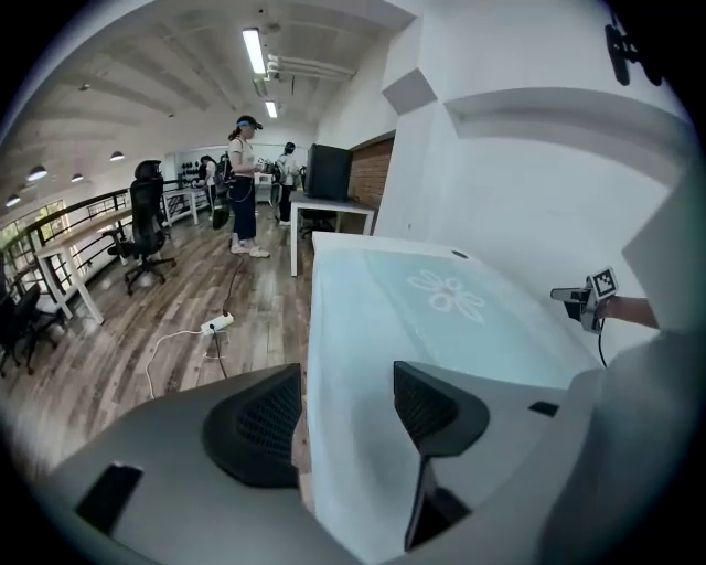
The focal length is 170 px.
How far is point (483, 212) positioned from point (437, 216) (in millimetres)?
292

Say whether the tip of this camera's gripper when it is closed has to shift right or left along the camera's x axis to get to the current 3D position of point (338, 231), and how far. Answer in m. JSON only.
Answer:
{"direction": "left", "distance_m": 0.223}

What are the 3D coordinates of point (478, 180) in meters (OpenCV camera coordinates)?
(0.640, -0.523, 0.642)

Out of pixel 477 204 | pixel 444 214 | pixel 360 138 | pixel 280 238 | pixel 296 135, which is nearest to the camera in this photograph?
pixel 477 204

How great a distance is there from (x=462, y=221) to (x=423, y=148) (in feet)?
1.499

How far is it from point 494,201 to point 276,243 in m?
2.513

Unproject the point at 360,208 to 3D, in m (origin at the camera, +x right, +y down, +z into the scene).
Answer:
(0.081, -0.692, 1.441)

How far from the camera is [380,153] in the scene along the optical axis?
1480 mm

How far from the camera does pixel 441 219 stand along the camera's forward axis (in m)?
0.906

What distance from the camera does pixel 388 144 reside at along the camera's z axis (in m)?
1.308

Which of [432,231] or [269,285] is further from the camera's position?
[269,285]

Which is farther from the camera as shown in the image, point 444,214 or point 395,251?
point 444,214

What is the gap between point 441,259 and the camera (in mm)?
433

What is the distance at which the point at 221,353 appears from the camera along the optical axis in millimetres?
825

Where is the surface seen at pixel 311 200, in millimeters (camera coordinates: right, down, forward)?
(-357, -756, 1394)

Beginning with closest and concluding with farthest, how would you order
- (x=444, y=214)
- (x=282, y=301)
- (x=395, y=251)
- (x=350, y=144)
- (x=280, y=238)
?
(x=395, y=251) → (x=444, y=214) → (x=282, y=301) → (x=350, y=144) → (x=280, y=238)

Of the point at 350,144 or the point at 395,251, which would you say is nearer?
the point at 395,251

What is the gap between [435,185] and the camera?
803mm

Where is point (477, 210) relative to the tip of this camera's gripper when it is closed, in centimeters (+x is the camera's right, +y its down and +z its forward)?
(62.5, -42.5, 57.4)

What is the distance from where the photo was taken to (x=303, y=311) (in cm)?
129.0

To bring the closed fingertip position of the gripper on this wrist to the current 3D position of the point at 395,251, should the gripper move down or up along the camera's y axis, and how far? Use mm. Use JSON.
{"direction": "up", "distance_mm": 143}

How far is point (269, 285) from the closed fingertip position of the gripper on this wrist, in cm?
158.1

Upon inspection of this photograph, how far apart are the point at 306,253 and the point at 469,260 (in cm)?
200.5

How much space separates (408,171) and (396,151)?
9.56 inches

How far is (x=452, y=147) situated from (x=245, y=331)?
171.9 centimetres

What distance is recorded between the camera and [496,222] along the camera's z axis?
1.963 feet

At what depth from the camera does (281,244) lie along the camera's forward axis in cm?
233.5
